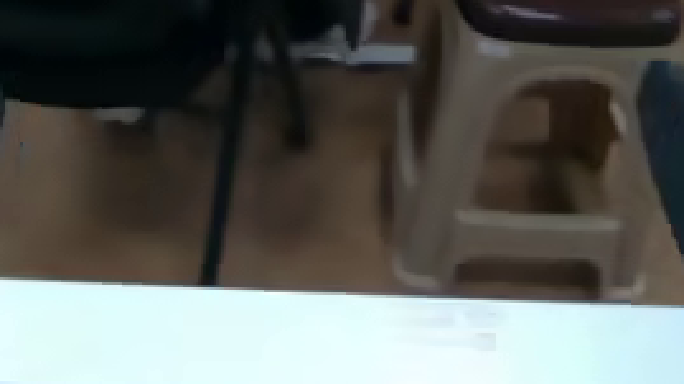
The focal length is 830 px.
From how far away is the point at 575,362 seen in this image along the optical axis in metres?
0.37

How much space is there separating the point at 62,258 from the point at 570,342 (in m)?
1.08

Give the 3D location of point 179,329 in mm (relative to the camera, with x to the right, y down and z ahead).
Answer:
(-74, 61, 371)

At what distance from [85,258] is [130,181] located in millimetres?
185

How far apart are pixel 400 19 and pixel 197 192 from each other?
69.9cm

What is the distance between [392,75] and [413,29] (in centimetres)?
18.2

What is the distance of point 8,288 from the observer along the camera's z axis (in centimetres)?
38.0

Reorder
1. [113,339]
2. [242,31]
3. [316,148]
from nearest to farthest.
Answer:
[113,339], [242,31], [316,148]

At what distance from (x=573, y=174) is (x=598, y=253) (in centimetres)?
29.2

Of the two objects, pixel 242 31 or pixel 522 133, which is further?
pixel 522 133

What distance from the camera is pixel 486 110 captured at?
1.11 meters

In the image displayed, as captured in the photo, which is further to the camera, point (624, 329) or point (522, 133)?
point (522, 133)

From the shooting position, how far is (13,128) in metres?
1.52

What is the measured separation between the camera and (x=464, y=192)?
1.20 metres

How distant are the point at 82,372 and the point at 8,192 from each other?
1.16 metres

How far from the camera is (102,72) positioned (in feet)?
3.07

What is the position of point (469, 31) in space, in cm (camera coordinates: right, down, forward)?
(16.3, -20.9, 108.1)

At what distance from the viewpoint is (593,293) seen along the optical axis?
1318 millimetres

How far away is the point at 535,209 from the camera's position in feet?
4.73

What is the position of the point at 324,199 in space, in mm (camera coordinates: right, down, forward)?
(-34, 11, 1438)

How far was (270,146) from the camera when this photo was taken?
1528 millimetres

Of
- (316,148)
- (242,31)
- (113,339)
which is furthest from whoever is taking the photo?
(316,148)
